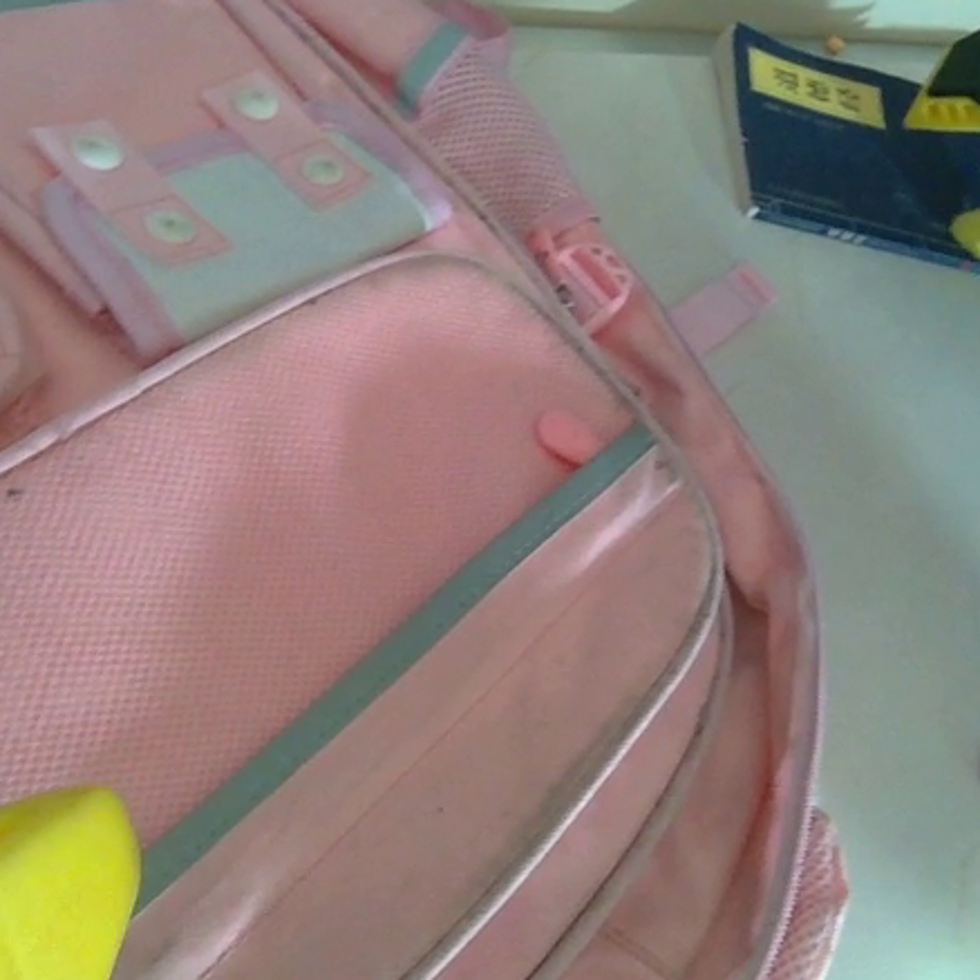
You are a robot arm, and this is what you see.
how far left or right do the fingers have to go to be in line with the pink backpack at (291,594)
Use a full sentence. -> To line the gripper up with the pink backpack at (291,594), it needs to move 2.8 in to the left.
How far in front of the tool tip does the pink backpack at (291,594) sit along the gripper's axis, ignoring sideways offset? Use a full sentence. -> The approach depth from the fingertips to the pink backpack at (291,594) is about 4.6 in.
